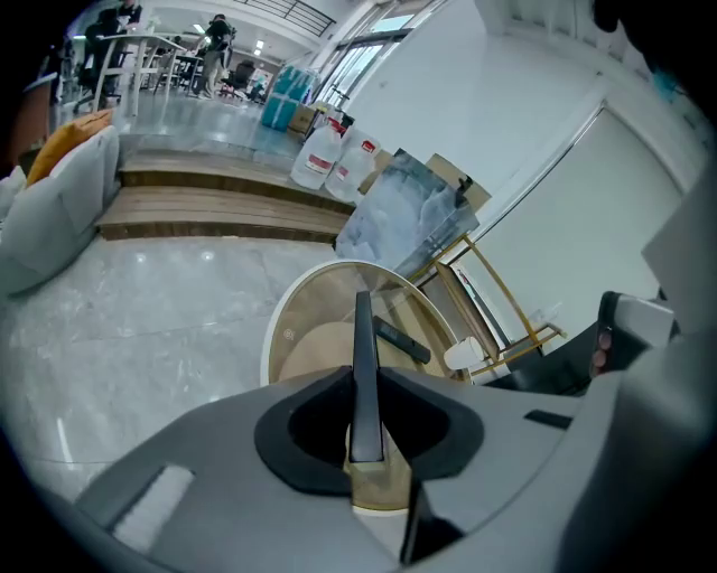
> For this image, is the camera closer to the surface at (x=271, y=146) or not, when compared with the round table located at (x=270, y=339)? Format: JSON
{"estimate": false}
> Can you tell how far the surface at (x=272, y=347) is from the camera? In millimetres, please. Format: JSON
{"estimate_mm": 227}
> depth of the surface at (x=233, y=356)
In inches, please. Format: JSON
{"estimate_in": 20.1}
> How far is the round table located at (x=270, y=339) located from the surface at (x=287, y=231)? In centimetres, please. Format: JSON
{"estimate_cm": 91.3}
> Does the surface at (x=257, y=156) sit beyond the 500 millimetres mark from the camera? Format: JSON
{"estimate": true}
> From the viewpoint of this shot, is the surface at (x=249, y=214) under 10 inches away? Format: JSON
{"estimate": false}
